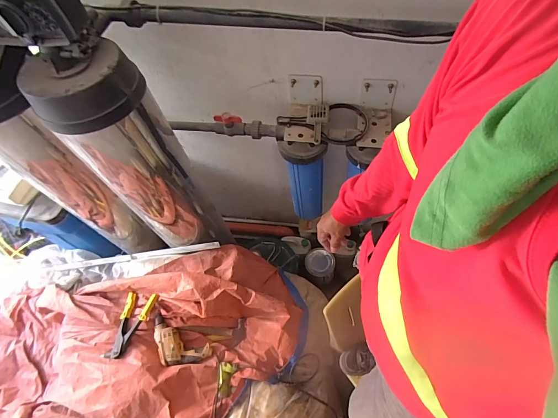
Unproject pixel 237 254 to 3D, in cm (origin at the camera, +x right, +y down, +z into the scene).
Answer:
(-17.1, 19.5, 140.0)

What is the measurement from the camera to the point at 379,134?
1060mm

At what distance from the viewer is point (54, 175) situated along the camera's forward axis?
120.9cm

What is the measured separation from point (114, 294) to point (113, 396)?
1.395 feet

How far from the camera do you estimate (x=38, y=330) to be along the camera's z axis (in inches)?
64.41

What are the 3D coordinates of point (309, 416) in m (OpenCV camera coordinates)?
(0.120, 0.784, 1.207)

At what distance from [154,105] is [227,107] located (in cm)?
31.6

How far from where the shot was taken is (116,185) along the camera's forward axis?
1.15 meters

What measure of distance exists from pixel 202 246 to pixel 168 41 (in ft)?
2.55

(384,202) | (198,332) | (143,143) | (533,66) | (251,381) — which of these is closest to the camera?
(533,66)

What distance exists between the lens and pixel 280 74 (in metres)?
1.06

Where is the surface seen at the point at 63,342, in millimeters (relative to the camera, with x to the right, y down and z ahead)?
(-885, 556, 1430)

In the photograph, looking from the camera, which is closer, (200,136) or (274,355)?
(274,355)

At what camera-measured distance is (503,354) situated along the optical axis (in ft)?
0.65

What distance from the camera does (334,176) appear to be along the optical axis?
155.4 centimetres

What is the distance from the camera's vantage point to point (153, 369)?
1232mm

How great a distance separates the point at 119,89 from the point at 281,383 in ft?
3.67

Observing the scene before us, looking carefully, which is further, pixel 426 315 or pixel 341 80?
pixel 341 80

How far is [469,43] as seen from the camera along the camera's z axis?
0.22m

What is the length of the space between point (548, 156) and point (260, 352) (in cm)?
132.5

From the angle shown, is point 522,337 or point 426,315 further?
point 426,315

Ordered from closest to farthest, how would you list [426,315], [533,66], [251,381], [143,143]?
[533,66] → [426,315] → [143,143] → [251,381]

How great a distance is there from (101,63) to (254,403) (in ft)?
3.84
